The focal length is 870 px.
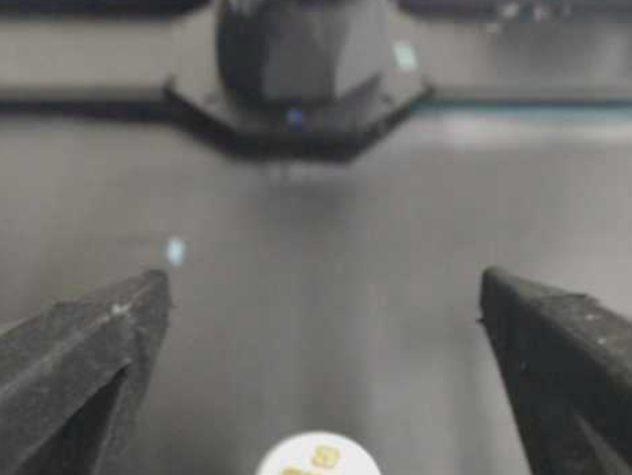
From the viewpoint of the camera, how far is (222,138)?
59.1 cm

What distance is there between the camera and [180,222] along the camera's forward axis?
0.516 metres

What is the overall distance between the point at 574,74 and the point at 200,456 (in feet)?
1.367

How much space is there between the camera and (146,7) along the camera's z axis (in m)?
0.688

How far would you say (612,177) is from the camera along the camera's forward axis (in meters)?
0.564

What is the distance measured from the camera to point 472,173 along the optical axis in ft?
1.851

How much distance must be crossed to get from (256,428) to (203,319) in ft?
0.255

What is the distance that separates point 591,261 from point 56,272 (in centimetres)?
30.3

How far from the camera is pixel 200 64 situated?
60.7 centimetres

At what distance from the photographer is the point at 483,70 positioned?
0.644m

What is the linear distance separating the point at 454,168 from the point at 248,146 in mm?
137

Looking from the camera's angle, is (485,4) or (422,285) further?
(485,4)

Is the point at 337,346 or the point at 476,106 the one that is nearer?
the point at 337,346

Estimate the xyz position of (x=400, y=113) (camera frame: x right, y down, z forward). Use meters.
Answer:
(0.057, -0.084, 0.586)

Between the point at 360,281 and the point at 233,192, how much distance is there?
0.362 ft

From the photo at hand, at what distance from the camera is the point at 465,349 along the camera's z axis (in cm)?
44.1

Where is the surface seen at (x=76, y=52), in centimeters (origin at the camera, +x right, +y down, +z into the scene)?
(-17.4, -13.5, 63.6)

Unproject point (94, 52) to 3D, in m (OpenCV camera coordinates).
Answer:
(-0.162, -0.135, 0.637)

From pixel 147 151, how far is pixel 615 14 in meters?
0.418

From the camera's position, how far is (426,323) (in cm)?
45.5

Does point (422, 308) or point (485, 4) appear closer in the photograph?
point (422, 308)
